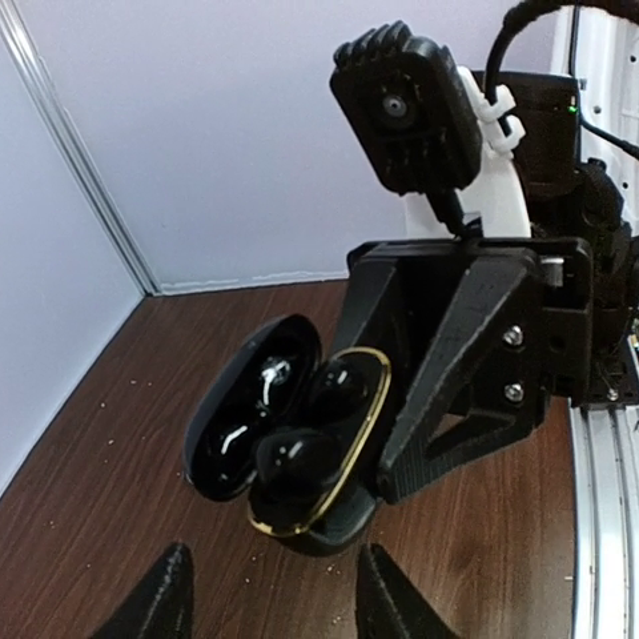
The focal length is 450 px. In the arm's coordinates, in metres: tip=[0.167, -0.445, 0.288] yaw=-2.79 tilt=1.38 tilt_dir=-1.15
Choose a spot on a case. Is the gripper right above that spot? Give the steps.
Case: at (338, 533)
Where the gripper would land: below the picture
Error right in the picture ≈ 0.014 m
Error up in the picture ≈ 0.007 m
Picture right, in the arm's axes = (cos(yaw), sin(yaw)) = (cos(-2.79), sin(-2.79)) = (-0.939, -0.344)
Picture up, in the arm's axes = (-sin(yaw), cos(yaw)) = (0.344, -0.939)
Move = error right × picture right + error up × picture up = 0.014 × (-0.939, -0.344) + 0.007 × (0.344, -0.939) = (-0.011, -0.011) m
New position = tip + move = (0.167, -0.445) + (-0.011, -0.011) = (0.156, -0.456) m
Distance to move = √((-0.011)² + (-0.011)²) = 0.016 m
Lined up (within 0.02 m)? 0.016 < 0.02, so yes
